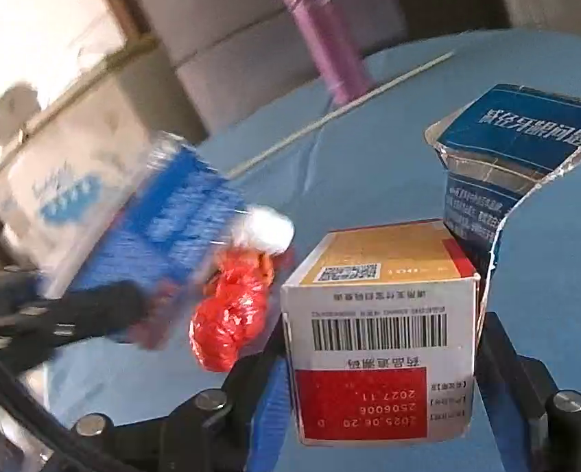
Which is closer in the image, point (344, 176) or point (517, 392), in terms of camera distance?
point (517, 392)

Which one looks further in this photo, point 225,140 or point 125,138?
point 125,138

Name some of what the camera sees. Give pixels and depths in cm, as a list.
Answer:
- torn blue carton (515, 164): 9.8 cm

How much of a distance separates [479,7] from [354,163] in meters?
1.274

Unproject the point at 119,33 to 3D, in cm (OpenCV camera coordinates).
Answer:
(-82.6, -87.5, 165.1)

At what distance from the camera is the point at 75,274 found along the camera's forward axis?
6.07 inches

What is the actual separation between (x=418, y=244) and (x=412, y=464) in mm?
141

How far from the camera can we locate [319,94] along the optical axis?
750 millimetres

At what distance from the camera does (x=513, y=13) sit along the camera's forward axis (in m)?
0.754

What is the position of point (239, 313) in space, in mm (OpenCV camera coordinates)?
(-39, 57, 309)

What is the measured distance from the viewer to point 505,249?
26.3 centimetres

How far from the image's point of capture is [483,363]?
0.092 metres

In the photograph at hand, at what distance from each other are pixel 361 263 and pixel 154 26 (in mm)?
1044

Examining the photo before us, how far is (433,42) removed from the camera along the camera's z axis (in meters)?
0.701

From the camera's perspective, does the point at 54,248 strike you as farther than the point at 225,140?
Yes

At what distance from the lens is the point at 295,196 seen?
0.474 m

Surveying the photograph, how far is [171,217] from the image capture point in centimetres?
17.4

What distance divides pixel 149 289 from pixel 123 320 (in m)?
0.019
